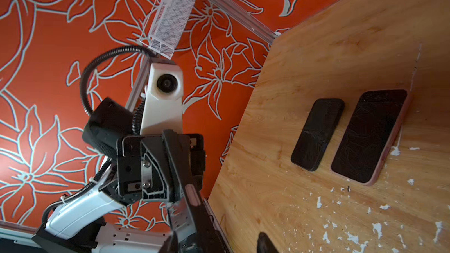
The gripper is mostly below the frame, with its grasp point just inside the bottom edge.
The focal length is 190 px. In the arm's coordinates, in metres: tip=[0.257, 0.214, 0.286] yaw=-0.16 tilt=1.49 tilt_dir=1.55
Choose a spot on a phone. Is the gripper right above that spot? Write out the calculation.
Phone: pixel (325, 113)
Where the gripper would land: (215, 243)
Offset right in the image ≈ 0.030 m
Offset up in the image ≈ 0.301 m
Image right, in the arm's axes = (cos(yaw), sin(yaw)) = (cos(-0.16), sin(-0.16)) = (0.987, -0.159)
Image up, in the arm's axes = (-sin(yaw), cos(yaw)) = (0.159, 0.987)
Move = offset right × image right + offset up × image up = 0.030 × (0.987, -0.159) + 0.301 × (0.159, 0.987) = (0.077, 0.292) m
Goal = tip + move = (0.257, 0.214) + (0.077, 0.292) = (0.334, 0.506) m
Distance to move = √(0.077² + 0.292²) = 0.302 m
Lined up (within 0.02 m)? 0.302 ≥ 0.02, so no
